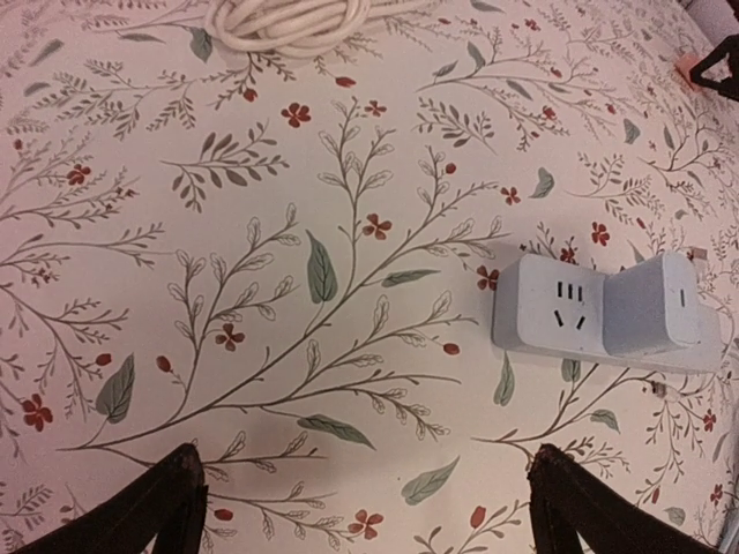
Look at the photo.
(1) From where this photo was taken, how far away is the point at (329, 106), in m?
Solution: 0.211 m
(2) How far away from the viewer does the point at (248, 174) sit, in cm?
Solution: 19.0 cm
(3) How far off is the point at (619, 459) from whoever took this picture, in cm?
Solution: 17.8 cm
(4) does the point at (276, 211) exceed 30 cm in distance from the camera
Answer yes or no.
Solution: No
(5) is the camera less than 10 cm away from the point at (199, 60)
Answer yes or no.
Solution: No
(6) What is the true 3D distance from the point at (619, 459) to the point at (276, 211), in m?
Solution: 0.235 m
